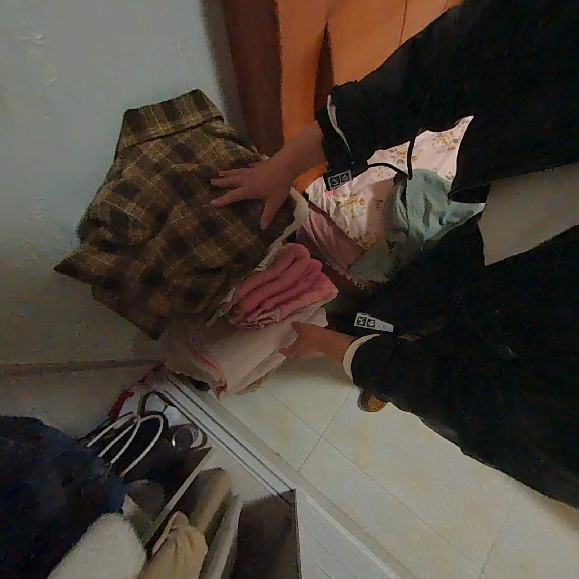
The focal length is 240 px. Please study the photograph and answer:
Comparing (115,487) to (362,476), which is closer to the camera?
(115,487)

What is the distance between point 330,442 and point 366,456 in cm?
18.4

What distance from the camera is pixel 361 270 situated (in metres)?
0.832

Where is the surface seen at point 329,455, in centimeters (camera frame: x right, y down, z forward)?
(19.0, 78.2, 115.6)

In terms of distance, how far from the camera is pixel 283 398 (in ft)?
4.082

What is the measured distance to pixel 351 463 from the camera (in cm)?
115.4

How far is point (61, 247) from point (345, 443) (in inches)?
51.59

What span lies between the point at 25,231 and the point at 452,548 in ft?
5.653

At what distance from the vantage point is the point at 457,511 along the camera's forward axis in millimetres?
1091

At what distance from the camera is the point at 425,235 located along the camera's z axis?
701 millimetres

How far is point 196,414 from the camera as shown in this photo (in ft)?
3.454

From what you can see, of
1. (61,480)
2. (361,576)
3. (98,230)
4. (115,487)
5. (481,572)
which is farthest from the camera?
(481,572)

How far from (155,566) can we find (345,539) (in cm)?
79.6

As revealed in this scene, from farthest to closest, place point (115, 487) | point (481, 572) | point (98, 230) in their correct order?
point (481, 572)
point (115, 487)
point (98, 230)

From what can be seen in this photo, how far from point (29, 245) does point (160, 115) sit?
311 mm

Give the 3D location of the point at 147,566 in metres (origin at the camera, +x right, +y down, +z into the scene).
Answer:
(-0.237, 0.464, 0.410)

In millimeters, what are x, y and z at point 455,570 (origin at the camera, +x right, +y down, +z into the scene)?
(654, 1107, 964)

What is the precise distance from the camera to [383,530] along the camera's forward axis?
1.007 meters

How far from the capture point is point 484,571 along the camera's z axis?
38.10 inches

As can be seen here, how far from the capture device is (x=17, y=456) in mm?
500

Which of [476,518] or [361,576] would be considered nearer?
[361,576]

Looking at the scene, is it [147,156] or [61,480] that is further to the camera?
[61,480]

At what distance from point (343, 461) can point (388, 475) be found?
0.712 feet
